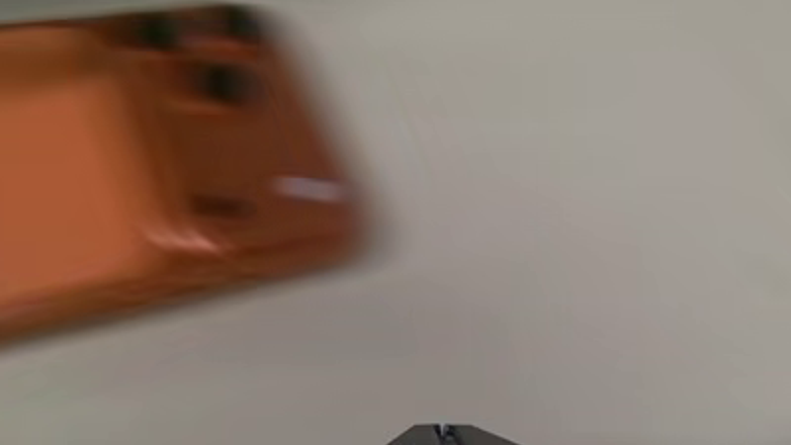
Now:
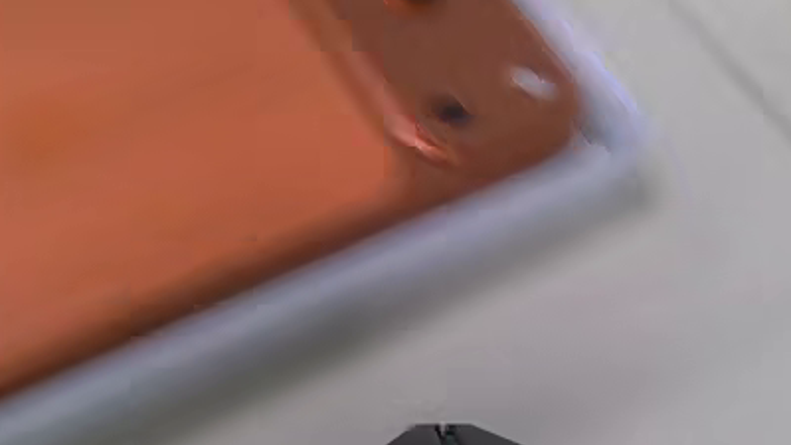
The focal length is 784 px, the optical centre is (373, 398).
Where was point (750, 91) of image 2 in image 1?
out of view
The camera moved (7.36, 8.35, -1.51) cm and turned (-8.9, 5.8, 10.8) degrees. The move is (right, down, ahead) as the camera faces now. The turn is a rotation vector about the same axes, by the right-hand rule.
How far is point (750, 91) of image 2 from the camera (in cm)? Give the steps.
Same point in image 1: out of view, so can't triangulate
Estimated depth ≈ 22.6 cm
